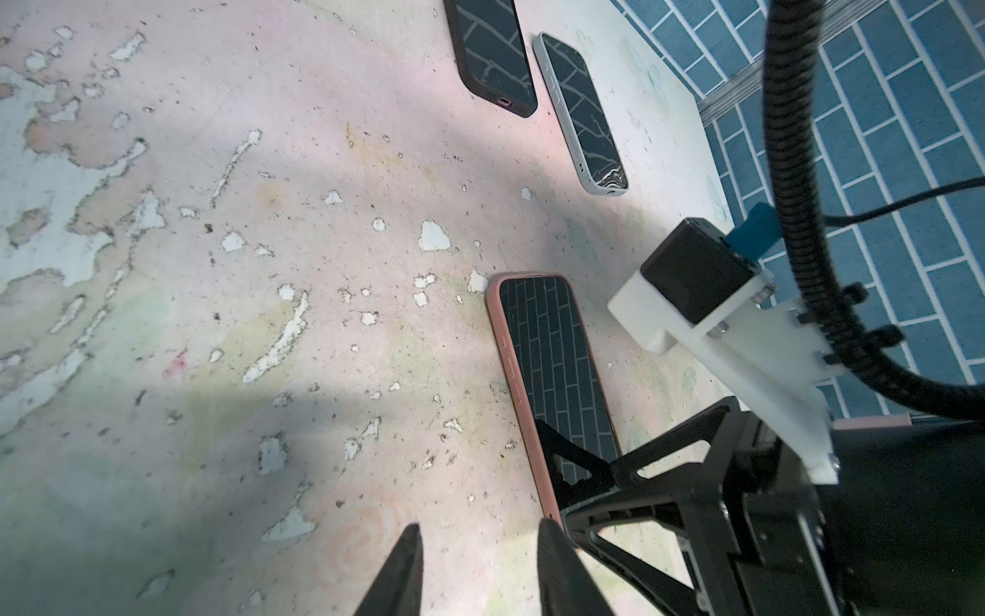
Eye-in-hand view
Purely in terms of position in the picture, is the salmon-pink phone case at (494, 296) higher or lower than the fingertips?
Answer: Higher
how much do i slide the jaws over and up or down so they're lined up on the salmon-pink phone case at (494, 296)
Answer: 11 millimeters right / 18 millimeters up
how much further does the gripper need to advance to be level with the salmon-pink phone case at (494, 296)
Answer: About 125 millimeters
